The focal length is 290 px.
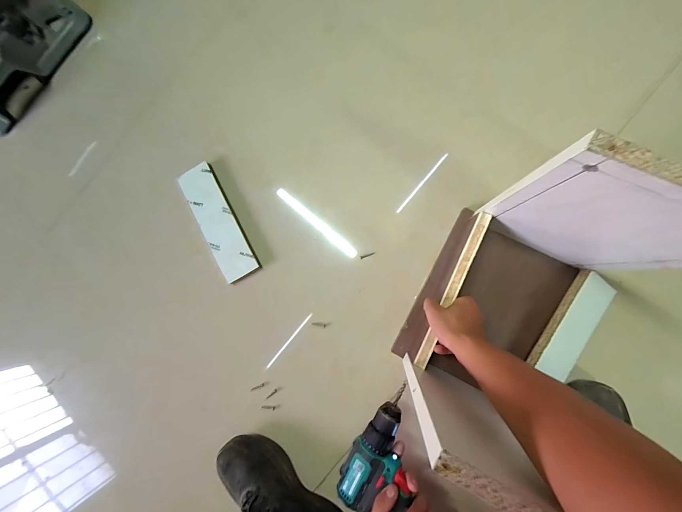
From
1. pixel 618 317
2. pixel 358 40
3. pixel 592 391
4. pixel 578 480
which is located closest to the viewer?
pixel 578 480

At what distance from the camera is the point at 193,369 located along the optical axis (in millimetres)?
710

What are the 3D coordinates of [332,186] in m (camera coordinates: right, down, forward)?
(-0.017, -0.146, 0.600)

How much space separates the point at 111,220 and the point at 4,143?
0.259m

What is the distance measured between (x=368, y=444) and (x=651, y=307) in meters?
0.524

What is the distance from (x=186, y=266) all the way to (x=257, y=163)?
0.592m

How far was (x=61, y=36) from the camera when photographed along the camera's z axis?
0.686 meters

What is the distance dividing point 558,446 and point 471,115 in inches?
22.14

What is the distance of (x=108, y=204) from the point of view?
779mm

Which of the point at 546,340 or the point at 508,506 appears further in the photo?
the point at 546,340

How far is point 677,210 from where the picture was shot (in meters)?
0.246

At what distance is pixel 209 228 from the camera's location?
23.05 inches

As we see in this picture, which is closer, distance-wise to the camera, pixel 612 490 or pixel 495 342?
pixel 612 490

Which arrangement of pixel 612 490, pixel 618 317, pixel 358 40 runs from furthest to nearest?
1. pixel 358 40
2. pixel 618 317
3. pixel 612 490

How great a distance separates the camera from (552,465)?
22.0 centimetres

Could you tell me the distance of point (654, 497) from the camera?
0.519ft

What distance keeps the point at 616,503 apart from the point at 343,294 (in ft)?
1.430

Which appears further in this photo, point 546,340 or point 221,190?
point 221,190

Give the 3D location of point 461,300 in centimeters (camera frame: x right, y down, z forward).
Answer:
(18.2, 6.7, 43.2)

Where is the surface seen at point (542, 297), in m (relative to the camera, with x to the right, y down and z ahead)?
(0.345, 0.071, 0.492)

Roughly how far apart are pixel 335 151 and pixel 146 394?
656mm

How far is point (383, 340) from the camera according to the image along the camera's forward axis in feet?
1.845

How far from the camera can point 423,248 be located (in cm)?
56.3
